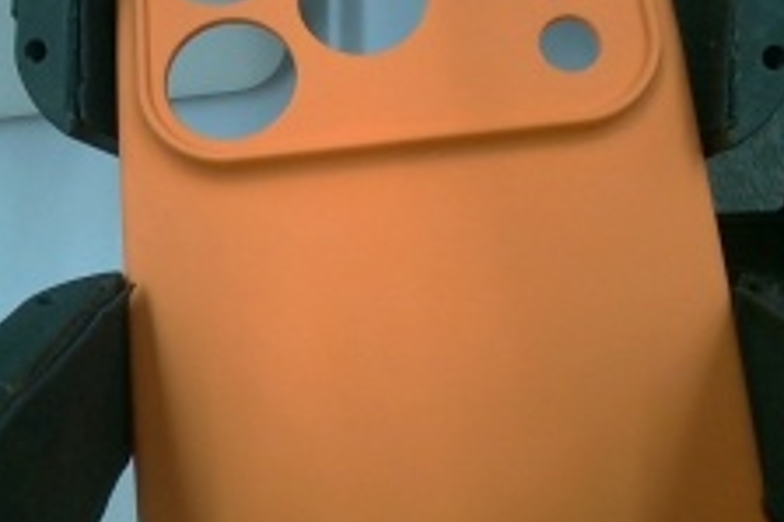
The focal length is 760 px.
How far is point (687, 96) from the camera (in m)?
0.09
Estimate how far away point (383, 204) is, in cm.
8.9
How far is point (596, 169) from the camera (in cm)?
9.0
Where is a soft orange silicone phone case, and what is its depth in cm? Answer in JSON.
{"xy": [446, 460], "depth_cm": 8.3}
